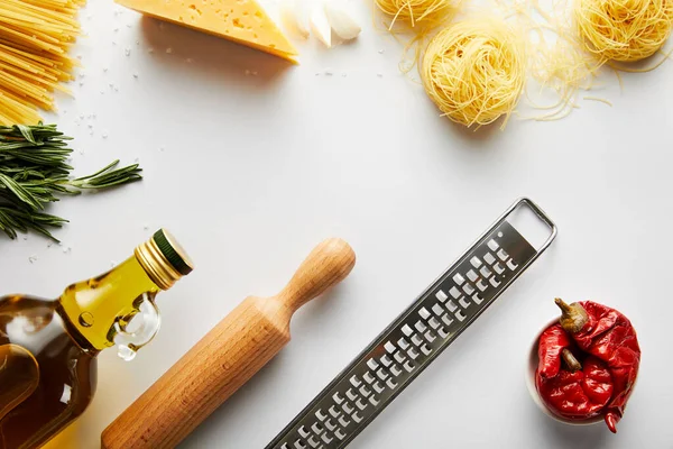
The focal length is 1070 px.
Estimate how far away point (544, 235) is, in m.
0.774
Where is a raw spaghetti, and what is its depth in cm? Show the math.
Position in the image: (475, 71)
Endpoints: (449, 118), (501, 20)
Apparent size = √((501 - 449)² + (118 - 20)²) = 111 px
Actual size ≈ 7.7 cm
Distance from the camera = focal length · actual size / apparent size = 1070 · 7.7 / 111 = 74.2 cm
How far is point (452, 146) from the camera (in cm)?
77.2
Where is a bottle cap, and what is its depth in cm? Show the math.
Position in the image: (164, 259)
Endpoints: (149, 239), (178, 278)
Apparent size = √((178 - 149)² + (278 - 239)²) = 49 px
Actual size ≈ 2.9 cm
Distance from the camera = focal length · actual size / apparent size = 1070 · 2.9 / 49 = 63.3 cm
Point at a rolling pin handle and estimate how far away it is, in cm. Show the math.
Position in the image: (319, 273)
Endpoints: (284, 303), (349, 245)
Apparent size = √((349 - 284)² + (303 - 245)²) = 87 px
Actual size ≈ 5.9 cm
Distance from the camera = focal length · actual size / apparent size = 1070 · 5.9 / 87 = 72.6 cm
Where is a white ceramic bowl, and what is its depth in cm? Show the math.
Position in the image: (534, 388)
Endpoints: (531, 345), (571, 424)
Apparent size = √((571 - 531)² + (424 - 345)²) = 89 px
Actual size ≈ 6.1 cm
Distance from the camera = focal length · actual size / apparent size = 1070 · 6.1 / 89 = 73.3 cm
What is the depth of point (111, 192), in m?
0.754
